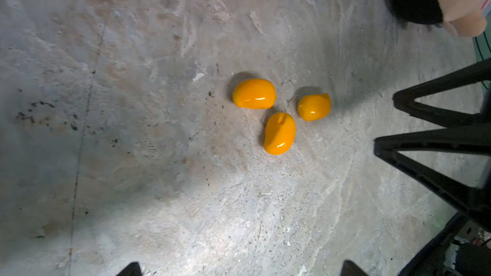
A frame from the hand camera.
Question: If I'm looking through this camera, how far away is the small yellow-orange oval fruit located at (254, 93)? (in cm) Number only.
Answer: 18.5

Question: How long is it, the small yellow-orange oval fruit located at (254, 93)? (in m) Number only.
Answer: 0.037

